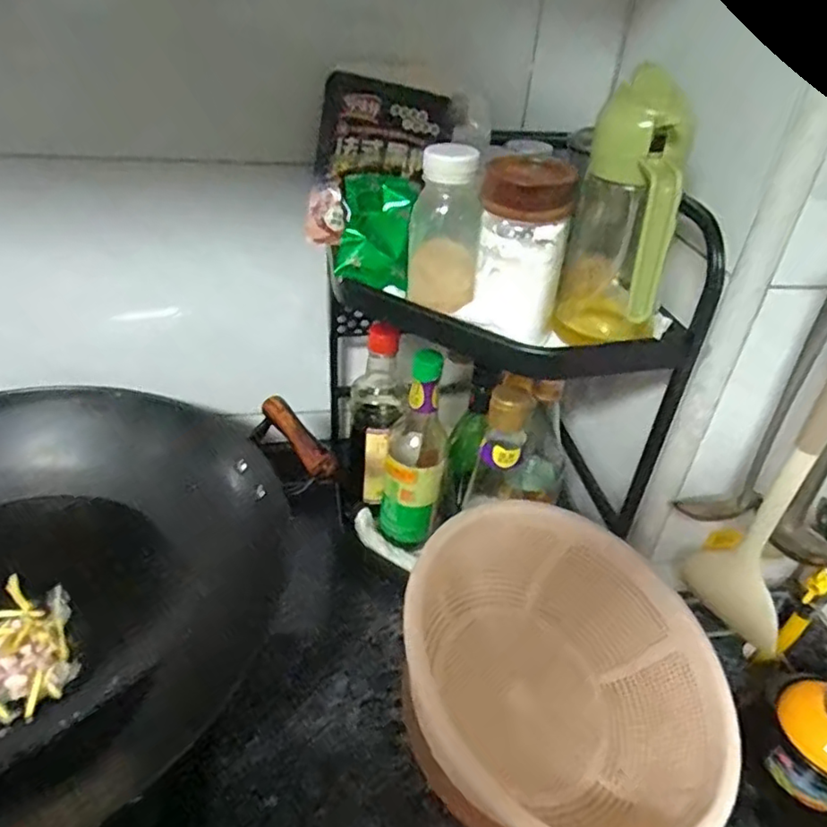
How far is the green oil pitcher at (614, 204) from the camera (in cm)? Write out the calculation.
Edge pixels: (658, 65), (596, 344)
True span ≈ 20.4 cm
Span in pixels = sqrt((658 - 596)^2 + (344 - 65)^2) = 286 px
Focal length ≈ 630 px
Depth = focal length * true span / span in pixels = 630 * 20.4 / 286 = 44.9 cm
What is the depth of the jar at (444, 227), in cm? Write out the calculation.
Edge pixels: (455, 142), (436, 312)
True span ≈ 12.9 cm
Span in pixels = sqrt((455 - 436)^2 + (312 - 142)^2) = 171 px
Depth = focal length * true span / span in pixels = 630 * 12.9 / 171 = 47.5 cm
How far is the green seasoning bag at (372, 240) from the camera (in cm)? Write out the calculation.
Edge pixels: (386, 173), (370, 288)
True span ≈ 9.7 cm
Span in pixels = sqrt((386 - 370)^2 + (288 - 173)^2) = 116 px
Depth = focal length * true span / span in pixels = 630 * 9.7 / 116 = 52.7 cm
